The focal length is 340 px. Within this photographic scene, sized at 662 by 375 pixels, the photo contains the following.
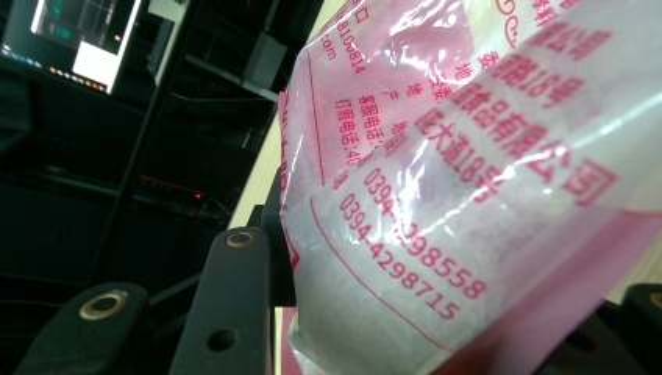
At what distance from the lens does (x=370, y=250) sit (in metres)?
0.064

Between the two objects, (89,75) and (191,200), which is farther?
(191,200)

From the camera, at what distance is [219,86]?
1.661 meters

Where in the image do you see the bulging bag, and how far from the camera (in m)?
(469, 180), 0.055 m

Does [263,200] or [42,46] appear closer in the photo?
[263,200]

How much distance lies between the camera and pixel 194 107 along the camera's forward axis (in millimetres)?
1742

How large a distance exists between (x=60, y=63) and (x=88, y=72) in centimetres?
9.2

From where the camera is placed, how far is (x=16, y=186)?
1.235 metres

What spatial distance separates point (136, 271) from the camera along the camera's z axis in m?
1.345

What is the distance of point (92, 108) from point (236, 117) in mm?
691

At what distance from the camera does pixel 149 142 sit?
3.479 feet

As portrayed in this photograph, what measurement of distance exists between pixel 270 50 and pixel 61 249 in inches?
48.46

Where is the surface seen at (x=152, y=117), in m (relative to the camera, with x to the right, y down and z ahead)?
(-0.548, -0.214, 1.041)

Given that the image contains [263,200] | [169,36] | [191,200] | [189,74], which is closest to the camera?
[263,200]

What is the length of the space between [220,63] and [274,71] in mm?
243

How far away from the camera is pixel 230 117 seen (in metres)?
1.920

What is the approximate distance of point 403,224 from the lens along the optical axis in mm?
61

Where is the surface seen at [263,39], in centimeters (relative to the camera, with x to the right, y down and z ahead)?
(-30.0, -66.7, 152.7)
